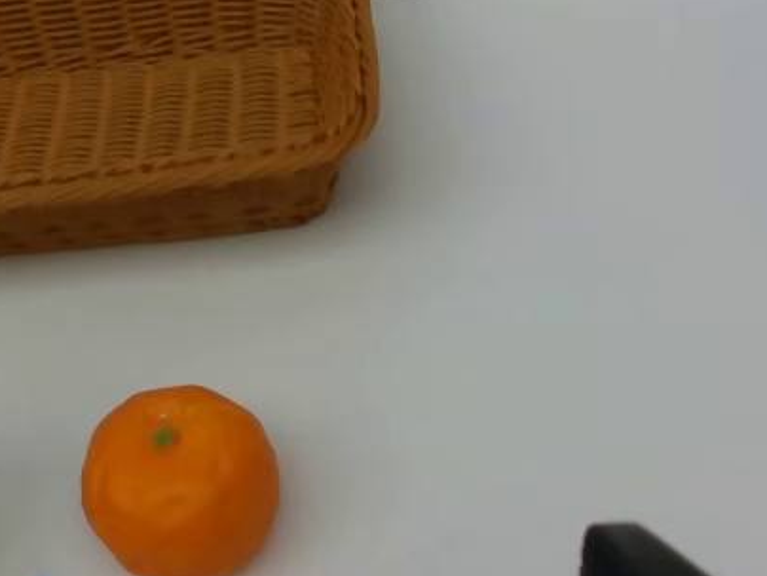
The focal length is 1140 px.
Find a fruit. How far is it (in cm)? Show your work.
Location: (181, 478)
Edges: (82, 485), (278, 485)
Apparent size = 278 - 82 = 196 px
Actual size ≈ 7.0 cm
Distance = focal length * actual size / apparent size = 1140 * 7.0 / 196 = 40.7 cm
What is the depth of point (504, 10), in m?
0.63
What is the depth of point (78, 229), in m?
0.54
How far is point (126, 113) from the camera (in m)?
0.61
